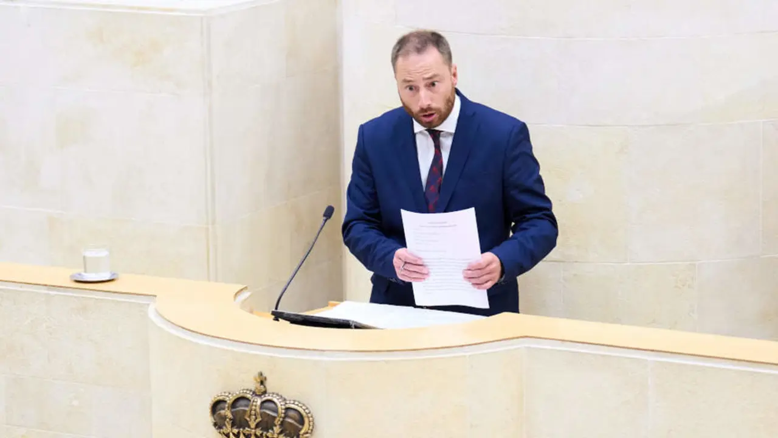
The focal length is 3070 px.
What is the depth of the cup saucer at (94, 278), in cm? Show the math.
Edge pixels: (70, 277), (117, 277)
Actual span: about 16.9 cm
Span in the image = 117 - 70 = 47 px
Distance = focal length * actual span / span in the image = 3070 * 16.9 / 47 = 1103.9 cm
